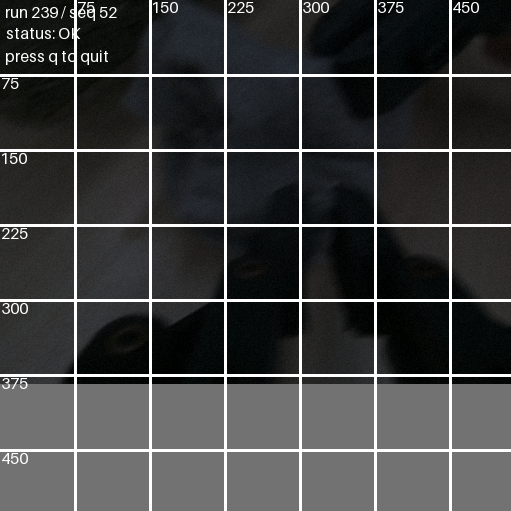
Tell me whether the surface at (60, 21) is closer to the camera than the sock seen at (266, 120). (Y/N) N
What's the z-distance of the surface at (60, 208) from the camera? 11.4 cm
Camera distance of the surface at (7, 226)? 10.9 cm
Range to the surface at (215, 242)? 11.2 cm
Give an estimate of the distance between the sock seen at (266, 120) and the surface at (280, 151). 0.9 cm
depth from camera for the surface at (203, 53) 8.2 cm
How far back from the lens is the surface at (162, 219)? 11.9 cm
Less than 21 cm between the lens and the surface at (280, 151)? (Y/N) Y
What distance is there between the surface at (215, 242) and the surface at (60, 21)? 8.5 cm
